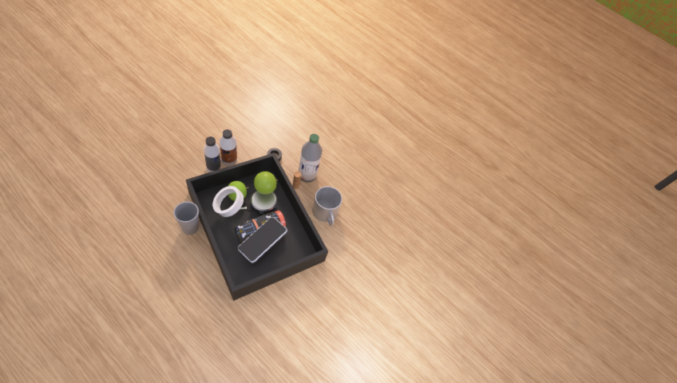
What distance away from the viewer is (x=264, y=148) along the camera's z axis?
1534 mm

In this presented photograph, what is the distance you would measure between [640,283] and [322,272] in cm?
113.4

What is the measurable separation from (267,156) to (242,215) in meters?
0.22

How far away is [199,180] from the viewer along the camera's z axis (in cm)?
134.4

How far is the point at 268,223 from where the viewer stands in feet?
4.24

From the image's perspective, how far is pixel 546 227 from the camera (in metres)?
1.56

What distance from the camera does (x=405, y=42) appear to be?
2017 mm

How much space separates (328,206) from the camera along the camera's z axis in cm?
144.3

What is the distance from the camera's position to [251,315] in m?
1.21

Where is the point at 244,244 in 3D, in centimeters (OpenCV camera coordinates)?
(-27.8, 15.8, 125.7)

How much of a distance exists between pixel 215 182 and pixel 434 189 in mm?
779

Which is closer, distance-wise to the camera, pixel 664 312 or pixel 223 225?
pixel 223 225

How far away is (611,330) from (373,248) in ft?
2.69

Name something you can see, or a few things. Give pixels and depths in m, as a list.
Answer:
- mug (327, 201): 1.453 m
- phone (262, 239): 1.264 m
- bottle (211, 155): 1.357 m

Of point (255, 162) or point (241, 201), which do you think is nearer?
point (241, 201)

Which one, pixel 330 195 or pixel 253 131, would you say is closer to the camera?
pixel 330 195

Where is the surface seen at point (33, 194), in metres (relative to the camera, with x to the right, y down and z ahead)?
(-0.931, 0.009, 1.290)

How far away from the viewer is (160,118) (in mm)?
1528
